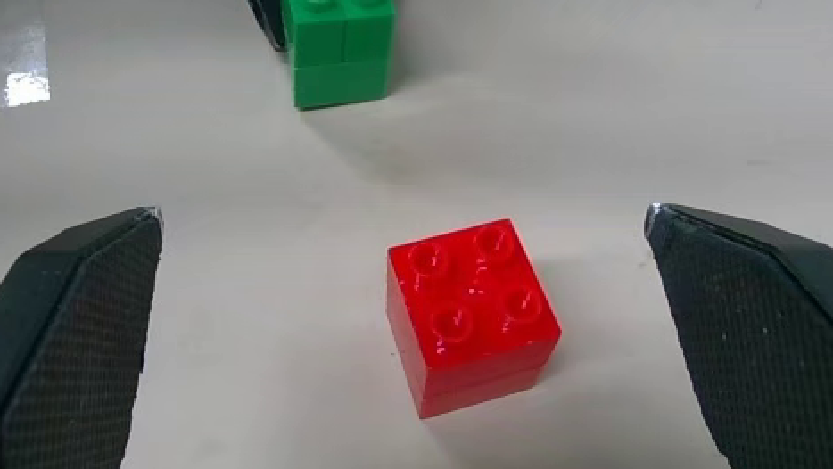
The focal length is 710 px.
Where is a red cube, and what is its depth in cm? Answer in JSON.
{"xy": [477, 330], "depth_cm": 15.2}
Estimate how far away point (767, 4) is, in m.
0.256
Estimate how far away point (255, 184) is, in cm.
21.7
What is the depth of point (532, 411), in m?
0.172
